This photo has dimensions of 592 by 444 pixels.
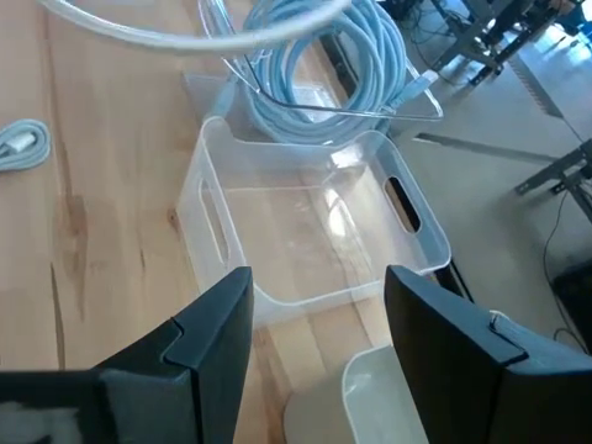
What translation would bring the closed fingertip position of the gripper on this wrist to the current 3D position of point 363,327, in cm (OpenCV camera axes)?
(4.9, 7.3, 23.8)

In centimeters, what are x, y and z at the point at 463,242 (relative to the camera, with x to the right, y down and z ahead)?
(89.1, 10.8, 214.6)

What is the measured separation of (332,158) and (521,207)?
2736 millimetres

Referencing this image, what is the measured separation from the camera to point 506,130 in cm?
334.1

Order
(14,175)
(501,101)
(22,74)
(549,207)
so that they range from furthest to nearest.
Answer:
(501,101), (549,207), (22,74), (14,175)

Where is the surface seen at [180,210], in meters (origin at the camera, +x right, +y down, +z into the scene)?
(-0.089, -0.009, 0.307)

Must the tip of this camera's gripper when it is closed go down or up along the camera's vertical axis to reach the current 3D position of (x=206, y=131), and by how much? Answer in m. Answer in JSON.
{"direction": "up", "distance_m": 0.081}

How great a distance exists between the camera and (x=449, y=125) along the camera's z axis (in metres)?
2.829

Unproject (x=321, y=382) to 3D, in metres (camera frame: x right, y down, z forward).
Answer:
(0.015, 0.097, 0.242)

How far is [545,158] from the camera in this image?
11.635 feet

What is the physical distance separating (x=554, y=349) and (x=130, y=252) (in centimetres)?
26.1

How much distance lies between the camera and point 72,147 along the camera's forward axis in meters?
0.292

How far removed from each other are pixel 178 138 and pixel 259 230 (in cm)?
10.8

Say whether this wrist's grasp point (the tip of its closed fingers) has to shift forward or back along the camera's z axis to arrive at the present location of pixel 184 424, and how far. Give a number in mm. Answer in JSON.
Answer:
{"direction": "back", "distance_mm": 53}

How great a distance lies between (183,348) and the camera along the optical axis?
0.064 m

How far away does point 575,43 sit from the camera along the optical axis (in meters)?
4.832

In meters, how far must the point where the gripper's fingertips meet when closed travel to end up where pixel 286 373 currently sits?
0.201

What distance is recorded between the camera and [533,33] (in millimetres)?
3233

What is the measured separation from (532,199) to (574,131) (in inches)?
74.20

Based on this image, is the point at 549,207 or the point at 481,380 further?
the point at 549,207

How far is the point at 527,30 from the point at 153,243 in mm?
3860

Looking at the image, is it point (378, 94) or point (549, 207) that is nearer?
point (378, 94)

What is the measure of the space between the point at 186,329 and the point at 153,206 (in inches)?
9.84

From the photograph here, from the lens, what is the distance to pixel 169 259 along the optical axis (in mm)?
287

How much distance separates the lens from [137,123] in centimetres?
33.4

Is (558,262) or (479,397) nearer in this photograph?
(479,397)

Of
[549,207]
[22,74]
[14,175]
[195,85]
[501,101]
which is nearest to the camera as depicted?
[14,175]
